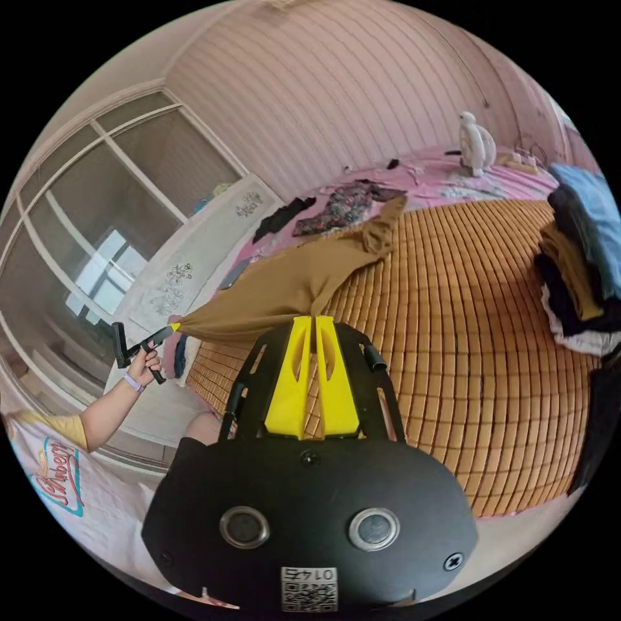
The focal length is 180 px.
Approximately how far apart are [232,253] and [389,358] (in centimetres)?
142.2

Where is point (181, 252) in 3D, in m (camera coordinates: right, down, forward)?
(-0.908, -0.456, 1.063)

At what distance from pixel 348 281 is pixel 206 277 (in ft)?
3.664

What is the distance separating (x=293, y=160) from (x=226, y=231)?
37.65 inches

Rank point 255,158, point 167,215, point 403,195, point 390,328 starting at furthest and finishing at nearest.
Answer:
point 255,158
point 167,215
point 403,195
point 390,328

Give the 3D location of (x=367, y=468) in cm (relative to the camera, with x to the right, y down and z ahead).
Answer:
(1.7, 4.3, 4.0)

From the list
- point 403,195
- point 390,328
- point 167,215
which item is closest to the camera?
point 390,328

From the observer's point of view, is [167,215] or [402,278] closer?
[402,278]

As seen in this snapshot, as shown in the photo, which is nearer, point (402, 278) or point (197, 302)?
point (402, 278)

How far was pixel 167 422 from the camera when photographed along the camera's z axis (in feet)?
3.326

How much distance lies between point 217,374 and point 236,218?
1.358m

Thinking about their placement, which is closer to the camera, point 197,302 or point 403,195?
point 403,195

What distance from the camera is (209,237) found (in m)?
1.216

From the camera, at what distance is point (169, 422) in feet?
3.353

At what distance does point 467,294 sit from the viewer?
0.287 meters

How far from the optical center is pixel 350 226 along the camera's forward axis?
2.293 ft

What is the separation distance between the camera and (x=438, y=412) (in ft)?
0.713

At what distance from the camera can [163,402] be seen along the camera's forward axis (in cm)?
102.7

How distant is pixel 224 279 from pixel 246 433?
1.391 meters

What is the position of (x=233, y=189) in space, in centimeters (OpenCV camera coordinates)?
(-70.3, -118.6, 137.6)

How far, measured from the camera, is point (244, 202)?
4.748 feet

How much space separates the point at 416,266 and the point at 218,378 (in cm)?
72.4

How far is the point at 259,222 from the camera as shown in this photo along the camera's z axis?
5.090ft
